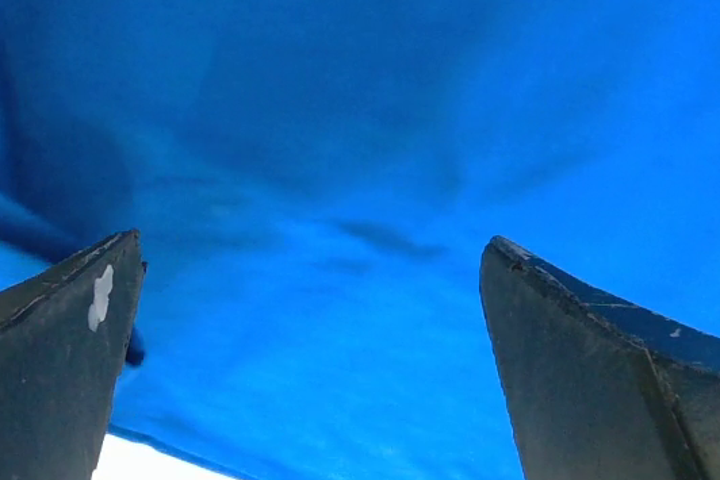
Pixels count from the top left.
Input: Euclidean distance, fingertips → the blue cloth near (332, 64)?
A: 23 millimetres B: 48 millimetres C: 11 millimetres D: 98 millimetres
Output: B
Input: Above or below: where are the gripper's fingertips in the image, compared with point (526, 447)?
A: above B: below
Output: A
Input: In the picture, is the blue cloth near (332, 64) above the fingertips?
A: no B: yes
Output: B
